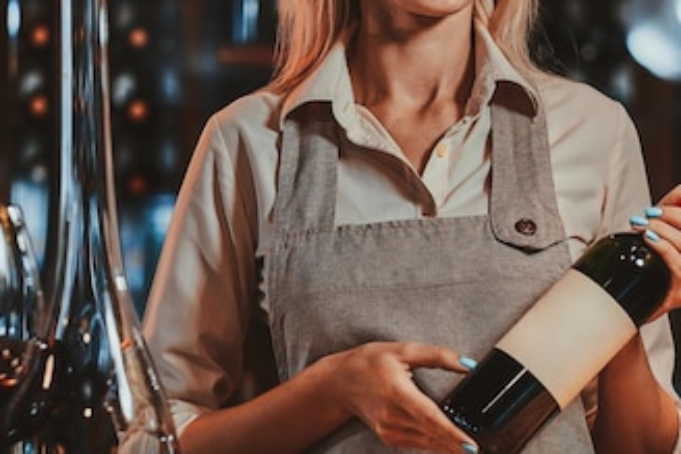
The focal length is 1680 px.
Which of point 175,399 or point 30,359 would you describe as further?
point 175,399

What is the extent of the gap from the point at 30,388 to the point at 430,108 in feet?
2.26

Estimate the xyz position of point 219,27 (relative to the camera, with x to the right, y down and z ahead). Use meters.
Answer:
(-0.23, -0.38, 3.23)

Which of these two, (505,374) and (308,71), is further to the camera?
(308,71)

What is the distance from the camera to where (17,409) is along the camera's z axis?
3.24 feet

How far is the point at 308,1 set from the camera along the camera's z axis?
64.1 inches

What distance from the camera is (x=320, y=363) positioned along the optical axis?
1.36 metres

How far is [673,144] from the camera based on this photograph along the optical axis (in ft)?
11.1

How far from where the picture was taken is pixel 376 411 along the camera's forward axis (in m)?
1.21

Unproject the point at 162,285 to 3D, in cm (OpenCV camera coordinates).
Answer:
(-16, 5, 157)

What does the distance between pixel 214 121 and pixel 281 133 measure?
0.07 meters

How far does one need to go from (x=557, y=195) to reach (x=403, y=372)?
39 centimetres

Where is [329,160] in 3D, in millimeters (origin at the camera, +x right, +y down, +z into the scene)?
(-10, -60, 1528)

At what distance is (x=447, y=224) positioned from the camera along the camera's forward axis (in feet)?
4.84

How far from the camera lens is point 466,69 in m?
1.61

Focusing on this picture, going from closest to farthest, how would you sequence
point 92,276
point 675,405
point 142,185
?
point 92,276 < point 675,405 < point 142,185

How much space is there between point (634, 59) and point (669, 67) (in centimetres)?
8

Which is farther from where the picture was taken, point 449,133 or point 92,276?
point 449,133

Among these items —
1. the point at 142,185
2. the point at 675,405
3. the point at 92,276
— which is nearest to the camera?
the point at 92,276

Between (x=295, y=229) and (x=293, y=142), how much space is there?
9cm

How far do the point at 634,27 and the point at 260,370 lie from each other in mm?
1810

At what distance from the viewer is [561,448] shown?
144 centimetres

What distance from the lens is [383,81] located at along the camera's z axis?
62.9 inches
